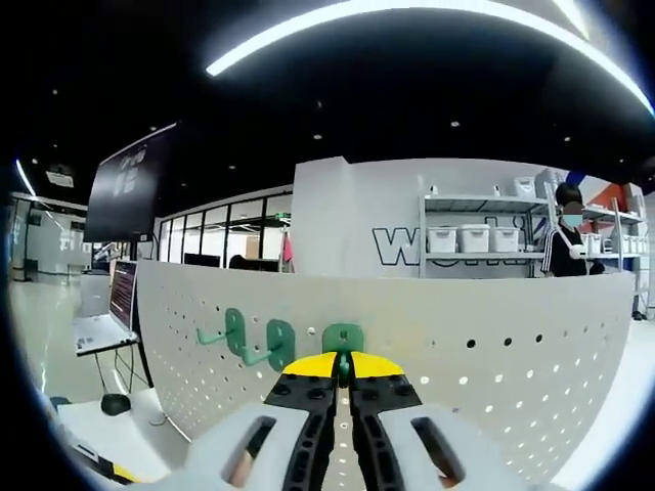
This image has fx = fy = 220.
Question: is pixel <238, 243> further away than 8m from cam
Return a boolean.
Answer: false

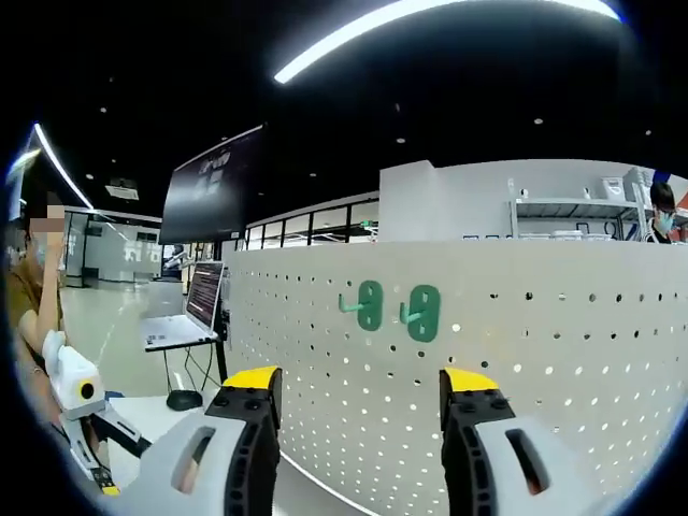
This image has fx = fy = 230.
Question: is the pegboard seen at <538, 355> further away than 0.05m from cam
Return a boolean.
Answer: true

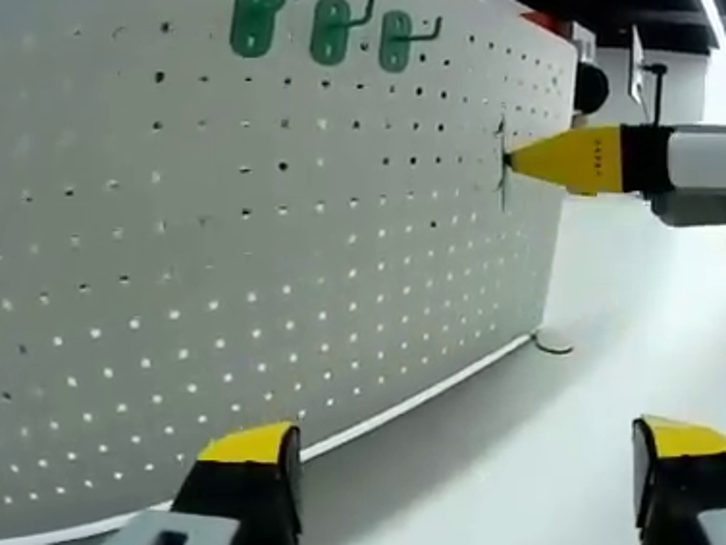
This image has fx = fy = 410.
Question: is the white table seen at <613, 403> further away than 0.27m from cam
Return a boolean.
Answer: true

